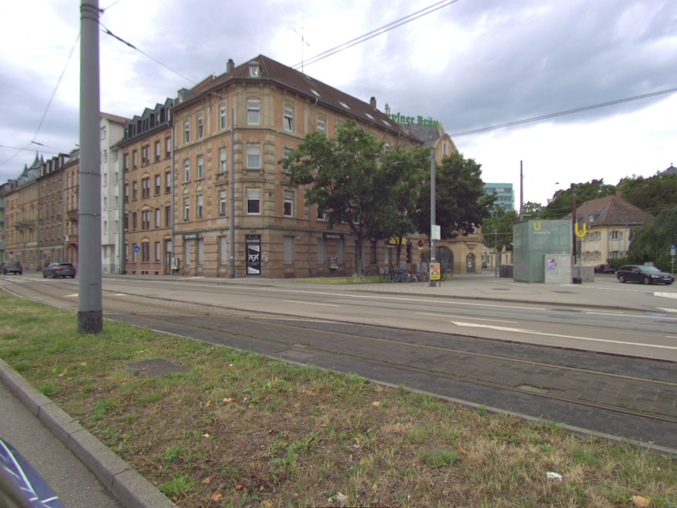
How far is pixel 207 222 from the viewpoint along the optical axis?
36422 mm

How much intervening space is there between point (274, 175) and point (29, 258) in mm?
63517

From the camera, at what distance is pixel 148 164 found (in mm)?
44241

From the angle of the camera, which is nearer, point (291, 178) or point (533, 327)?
point (533, 327)

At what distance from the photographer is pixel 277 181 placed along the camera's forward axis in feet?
113

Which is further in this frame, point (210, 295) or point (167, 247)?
point (167, 247)

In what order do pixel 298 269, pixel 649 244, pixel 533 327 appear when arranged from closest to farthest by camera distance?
pixel 533 327
pixel 298 269
pixel 649 244

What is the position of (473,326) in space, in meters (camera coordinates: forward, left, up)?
(9.63, -3.11, -1.62)

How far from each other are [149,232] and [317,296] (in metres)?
31.0

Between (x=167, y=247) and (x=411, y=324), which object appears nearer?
(x=411, y=324)

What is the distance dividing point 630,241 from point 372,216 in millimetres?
50238

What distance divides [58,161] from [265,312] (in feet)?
226

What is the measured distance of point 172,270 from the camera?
39924mm

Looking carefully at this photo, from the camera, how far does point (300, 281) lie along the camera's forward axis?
30.2 m

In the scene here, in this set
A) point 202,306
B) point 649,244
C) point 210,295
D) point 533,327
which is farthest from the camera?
point 649,244

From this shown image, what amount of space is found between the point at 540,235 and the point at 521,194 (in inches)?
893

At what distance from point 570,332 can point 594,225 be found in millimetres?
70536

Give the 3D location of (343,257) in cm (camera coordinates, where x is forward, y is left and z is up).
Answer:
(4084, -47, -29)

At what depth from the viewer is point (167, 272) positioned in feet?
138

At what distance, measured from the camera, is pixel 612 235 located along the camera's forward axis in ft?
218

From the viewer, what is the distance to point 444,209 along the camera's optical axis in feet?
120

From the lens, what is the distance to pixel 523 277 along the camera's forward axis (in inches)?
1133

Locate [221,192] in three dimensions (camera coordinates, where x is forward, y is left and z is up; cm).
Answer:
(3532, 976, 492)
